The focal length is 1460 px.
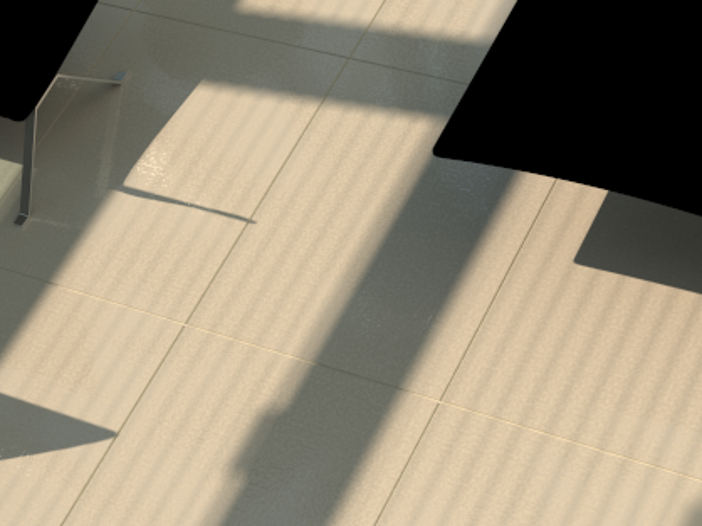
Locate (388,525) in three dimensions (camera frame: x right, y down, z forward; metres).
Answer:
(0.10, 0.68, 3.86)

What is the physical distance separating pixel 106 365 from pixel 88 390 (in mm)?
99

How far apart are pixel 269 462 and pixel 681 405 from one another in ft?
3.67

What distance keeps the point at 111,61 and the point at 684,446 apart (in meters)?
2.40

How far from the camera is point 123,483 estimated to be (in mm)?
4056

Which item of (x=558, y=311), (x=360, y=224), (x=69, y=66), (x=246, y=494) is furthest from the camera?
(x=69, y=66)

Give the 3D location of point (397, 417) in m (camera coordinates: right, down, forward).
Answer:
(0.13, 0.42, 4.09)

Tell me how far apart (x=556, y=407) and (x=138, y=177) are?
160 cm

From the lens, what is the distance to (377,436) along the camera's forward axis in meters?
4.05

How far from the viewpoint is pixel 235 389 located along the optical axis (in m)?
4.22

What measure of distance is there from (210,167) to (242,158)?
0.34 ft

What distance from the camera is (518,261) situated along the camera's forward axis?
4.39 m

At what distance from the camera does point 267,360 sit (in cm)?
427

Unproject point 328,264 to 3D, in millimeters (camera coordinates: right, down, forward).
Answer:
(-68, 8, 4479)

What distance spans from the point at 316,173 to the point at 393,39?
598 mm

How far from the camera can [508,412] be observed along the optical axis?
4047mm

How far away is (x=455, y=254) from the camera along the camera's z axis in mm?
4438

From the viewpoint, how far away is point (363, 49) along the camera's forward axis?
5055 mm

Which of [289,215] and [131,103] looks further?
[131,103]

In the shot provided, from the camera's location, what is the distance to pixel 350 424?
4.09 metres

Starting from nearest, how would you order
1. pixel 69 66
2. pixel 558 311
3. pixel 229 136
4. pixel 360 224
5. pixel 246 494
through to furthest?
pixel 246 494 < pixel 558 311 < pixel 360 224 < pixel 229 136 < pixel 69 66

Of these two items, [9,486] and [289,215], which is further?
[289,215]

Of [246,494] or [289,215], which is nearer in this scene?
[246,494]
